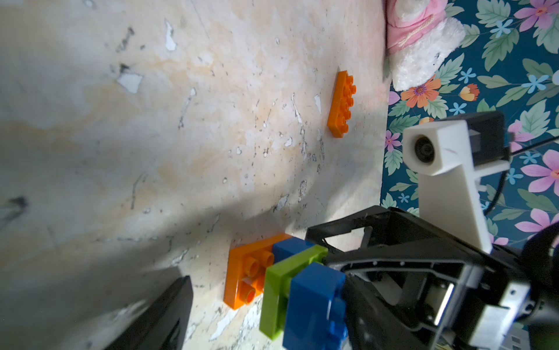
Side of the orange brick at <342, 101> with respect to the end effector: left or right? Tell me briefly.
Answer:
Right, as far as I can tell.
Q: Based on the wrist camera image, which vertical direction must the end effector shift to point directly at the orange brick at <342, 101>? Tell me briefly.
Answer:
Up, in its own frame.
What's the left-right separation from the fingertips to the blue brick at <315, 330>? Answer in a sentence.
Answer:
That's 2.0 cm to the right.
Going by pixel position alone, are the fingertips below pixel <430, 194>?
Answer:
Yes.
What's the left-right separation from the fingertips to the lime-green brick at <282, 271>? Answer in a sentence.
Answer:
That's 0.7 cm to the right.
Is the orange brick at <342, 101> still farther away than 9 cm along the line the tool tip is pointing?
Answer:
Yes.
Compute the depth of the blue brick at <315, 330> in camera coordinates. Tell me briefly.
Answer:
8.5 cm, roughly.
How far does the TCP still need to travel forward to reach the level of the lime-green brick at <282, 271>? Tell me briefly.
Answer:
0.6 cm.
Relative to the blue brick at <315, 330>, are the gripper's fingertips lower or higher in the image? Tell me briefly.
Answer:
In the image, the gripper's fingertips appear higher than the blue brick at <315, 330>.
